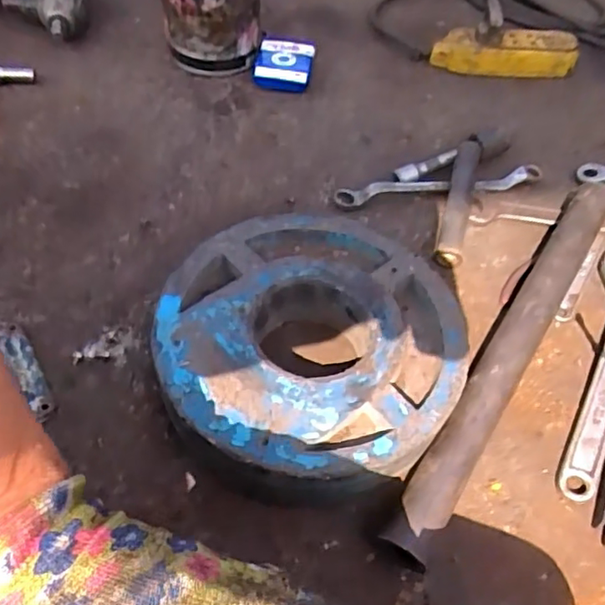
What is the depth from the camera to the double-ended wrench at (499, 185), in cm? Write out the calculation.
Opposite edges: (333, 199), (540, 174)
Physical size across the view ≈ 22.1 cm
Apparent size = √((540 − 333)² + (199 − 174)²) = 209 px
Focal length ≈ 600 px
Distance from the camera = focal length × physical size ÷ apparent size = 600 × 22.1 ÷ 209 = 63.4 cm
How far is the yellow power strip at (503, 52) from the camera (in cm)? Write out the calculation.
Opposite edges: (431, 47), (579, 56)
Physical size across the view ≈ 18.8 cm
Apparent size = √((579 − 431)² + (56 − 47)²) = 148 px
Distance from the camera = focal length × physical size ÷ apparent size = 600 × 18.8 ÷ 148 = 76.2 cm
